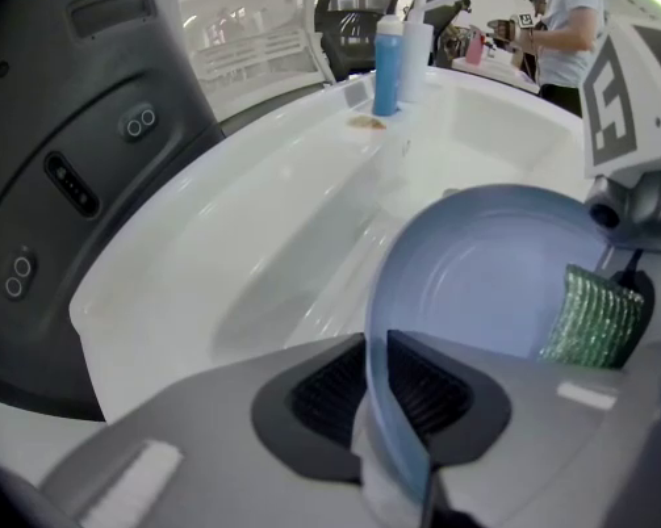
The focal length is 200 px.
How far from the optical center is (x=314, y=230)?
140 millimetres

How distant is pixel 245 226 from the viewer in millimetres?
131

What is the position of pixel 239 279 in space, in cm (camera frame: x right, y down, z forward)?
(-5.3, 0.9, 11.5)

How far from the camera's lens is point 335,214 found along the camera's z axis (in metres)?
0.152

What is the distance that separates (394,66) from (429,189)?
223mm

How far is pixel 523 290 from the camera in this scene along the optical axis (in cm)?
11.6

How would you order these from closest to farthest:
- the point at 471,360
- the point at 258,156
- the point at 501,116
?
the point at 471,360, the point at 258,156, the point at 501,116

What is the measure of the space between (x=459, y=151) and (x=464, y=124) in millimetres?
65

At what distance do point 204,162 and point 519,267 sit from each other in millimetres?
277

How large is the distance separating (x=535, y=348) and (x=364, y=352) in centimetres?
14.1

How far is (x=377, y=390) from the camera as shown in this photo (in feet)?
0.334

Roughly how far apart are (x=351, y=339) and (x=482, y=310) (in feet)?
0.331

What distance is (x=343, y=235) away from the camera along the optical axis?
0.166 metres

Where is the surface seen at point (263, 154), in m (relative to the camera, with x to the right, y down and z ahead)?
(-0.064, -0.097, 0.163)

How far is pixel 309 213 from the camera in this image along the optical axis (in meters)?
0.134

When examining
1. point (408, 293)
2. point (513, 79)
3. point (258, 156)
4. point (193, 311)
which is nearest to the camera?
point (193, 311)

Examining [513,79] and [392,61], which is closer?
[392,61]

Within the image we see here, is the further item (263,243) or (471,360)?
(263,243)

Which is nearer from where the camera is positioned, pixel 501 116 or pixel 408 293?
pixel 408 293

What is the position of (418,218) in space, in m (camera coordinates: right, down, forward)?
(0.066, -0.034, 0.136)

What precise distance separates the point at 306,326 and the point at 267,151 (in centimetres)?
15.5

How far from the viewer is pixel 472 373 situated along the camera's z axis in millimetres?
58

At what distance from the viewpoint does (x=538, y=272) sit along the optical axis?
115 millimetres
